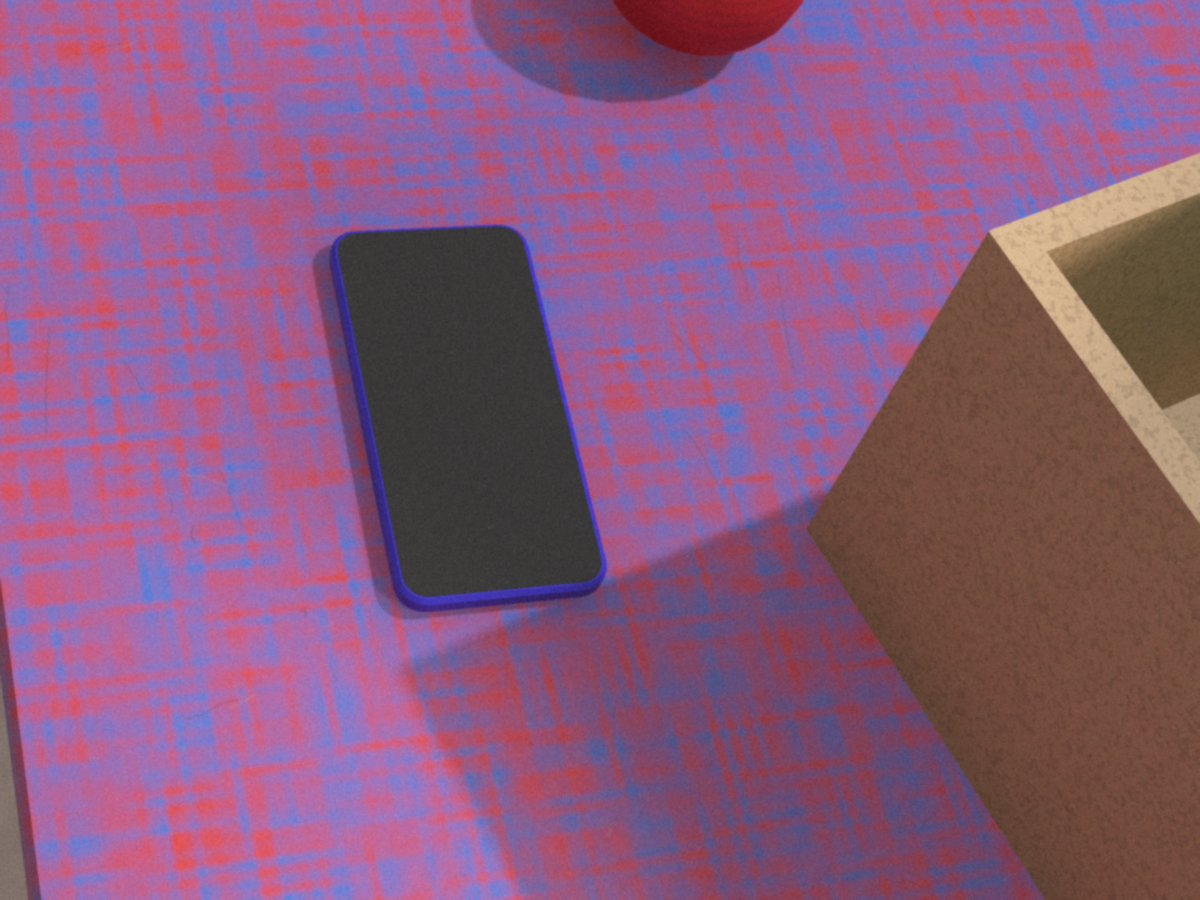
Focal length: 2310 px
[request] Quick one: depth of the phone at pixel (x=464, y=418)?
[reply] approximately 76.1 cm
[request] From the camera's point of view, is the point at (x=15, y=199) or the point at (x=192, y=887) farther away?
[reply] the point at (x=15, y=199)
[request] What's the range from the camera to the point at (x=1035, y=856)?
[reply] approximately 72.3 cm
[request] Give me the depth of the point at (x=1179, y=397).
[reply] approximately 83.4 cm
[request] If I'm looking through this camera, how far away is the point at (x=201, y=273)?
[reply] approximately 77.7 cm
